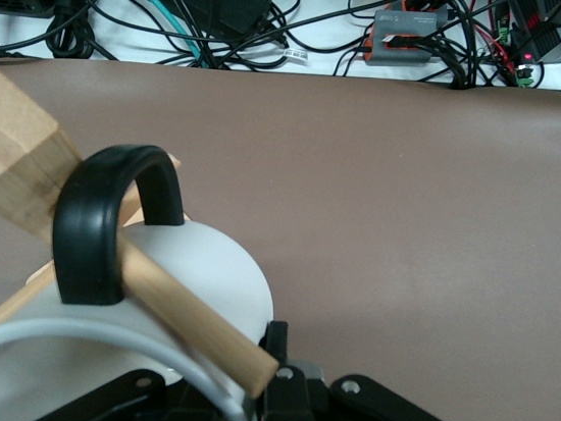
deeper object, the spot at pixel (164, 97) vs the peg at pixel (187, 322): the spot at pixel (164, 97)
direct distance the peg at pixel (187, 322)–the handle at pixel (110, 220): 32 millimeters
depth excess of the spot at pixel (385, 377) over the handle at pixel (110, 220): 335 millimeters
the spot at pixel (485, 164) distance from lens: 538 millimeters
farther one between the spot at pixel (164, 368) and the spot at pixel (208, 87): the spot at pixel (208, 87)
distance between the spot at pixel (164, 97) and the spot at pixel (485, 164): 432 millimeters
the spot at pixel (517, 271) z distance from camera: 503 millimeters
